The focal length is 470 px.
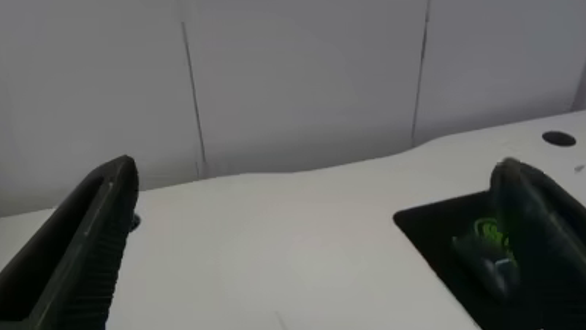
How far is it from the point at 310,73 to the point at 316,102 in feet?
0.181

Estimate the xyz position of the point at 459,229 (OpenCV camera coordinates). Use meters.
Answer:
(0.240, 0.094, 0.684)

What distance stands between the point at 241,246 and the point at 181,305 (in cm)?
12.8

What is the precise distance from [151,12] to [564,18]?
0.767m

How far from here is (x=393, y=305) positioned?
56.7cm

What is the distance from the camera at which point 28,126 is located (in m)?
0.717

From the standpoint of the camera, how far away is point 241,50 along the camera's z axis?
76.1 cm

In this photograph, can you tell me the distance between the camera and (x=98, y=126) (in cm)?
75.3

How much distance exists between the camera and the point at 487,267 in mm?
576

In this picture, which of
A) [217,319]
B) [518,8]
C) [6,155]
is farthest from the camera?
[518,8]

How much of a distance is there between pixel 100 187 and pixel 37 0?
664mm

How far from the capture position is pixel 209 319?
0.555 metres

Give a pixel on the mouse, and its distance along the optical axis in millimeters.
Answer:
[496, 269], 569 millimeters

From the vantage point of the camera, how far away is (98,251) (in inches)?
3.54

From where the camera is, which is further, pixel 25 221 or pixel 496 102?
pixel 496 102

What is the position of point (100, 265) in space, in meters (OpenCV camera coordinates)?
(-0.038, 0.020, 0.091)

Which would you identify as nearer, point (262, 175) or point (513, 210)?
point (513, 210)

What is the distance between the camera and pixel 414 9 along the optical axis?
0.813 m
